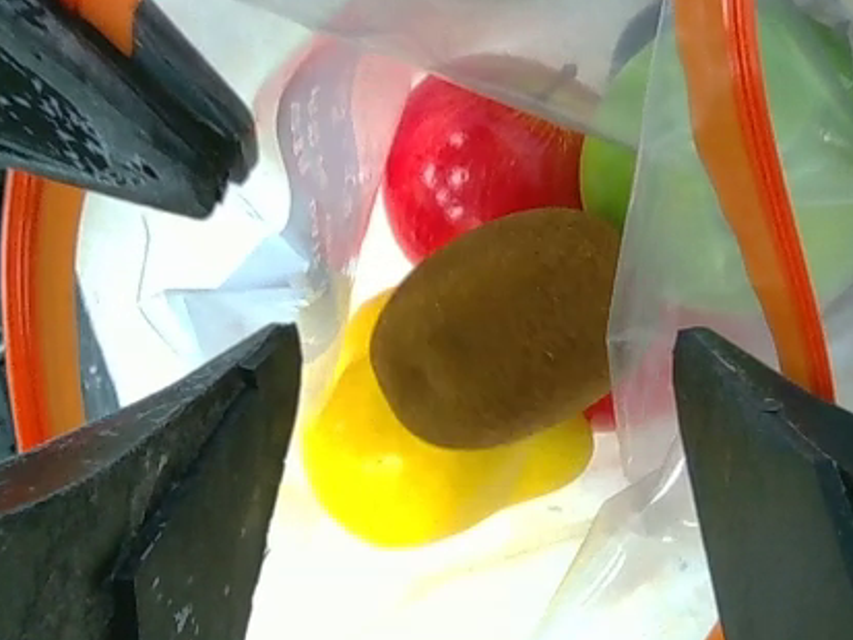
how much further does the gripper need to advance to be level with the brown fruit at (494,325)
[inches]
0.8 inches.
